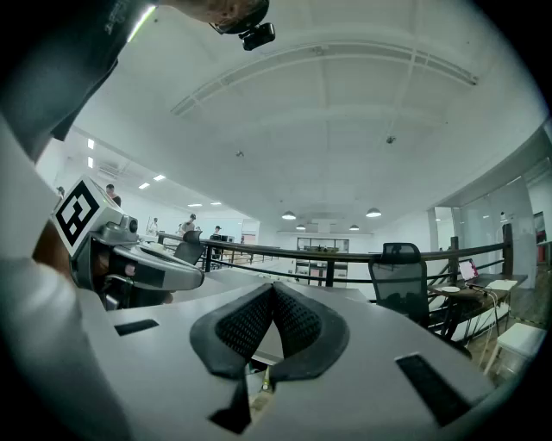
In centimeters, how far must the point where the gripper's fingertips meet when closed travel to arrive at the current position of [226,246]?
144.5

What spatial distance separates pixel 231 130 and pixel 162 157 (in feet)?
5.37

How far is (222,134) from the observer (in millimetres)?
2699

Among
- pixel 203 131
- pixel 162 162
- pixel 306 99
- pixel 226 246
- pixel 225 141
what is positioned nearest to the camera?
pixel 226 246

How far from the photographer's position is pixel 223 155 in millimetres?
3097

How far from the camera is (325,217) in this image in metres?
6.34

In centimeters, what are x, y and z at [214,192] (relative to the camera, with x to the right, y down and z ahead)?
(-173.9, -73.2, 346.1)

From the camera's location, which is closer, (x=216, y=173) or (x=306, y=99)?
(x=306, y=99)

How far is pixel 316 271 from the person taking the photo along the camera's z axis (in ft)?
22.93

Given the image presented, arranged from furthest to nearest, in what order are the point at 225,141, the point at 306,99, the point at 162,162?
the point at 225,141 > the point at 162,162 > the point at 306,99

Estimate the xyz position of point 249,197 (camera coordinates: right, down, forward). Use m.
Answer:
(-0.927, -0.738, 4.571)

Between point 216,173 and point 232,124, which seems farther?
point 216,173

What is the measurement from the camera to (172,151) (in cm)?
217.5

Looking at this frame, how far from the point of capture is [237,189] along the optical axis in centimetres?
402.5

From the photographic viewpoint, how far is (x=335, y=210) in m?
6.00

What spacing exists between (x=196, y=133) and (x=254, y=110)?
1395 millimetres

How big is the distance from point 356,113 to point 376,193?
135.79 inches

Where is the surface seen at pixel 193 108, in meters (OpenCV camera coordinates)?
(-1.652, -2.227, 1.887)

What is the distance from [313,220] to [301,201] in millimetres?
1490

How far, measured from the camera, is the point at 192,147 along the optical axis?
2.45 meters

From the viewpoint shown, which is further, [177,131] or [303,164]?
[303,164]

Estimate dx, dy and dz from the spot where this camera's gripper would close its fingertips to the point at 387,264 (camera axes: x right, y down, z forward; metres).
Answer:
(0.877, 0.310, 0.687)

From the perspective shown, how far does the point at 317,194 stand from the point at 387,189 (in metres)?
2.67

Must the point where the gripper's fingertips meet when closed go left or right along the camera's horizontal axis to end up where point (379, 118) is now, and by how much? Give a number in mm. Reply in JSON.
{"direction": "right", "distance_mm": 2084}

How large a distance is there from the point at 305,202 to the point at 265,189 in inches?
76.93

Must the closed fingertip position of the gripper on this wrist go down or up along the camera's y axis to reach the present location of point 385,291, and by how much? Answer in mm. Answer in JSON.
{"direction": "down", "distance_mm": 465}

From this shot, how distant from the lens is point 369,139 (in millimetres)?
2428
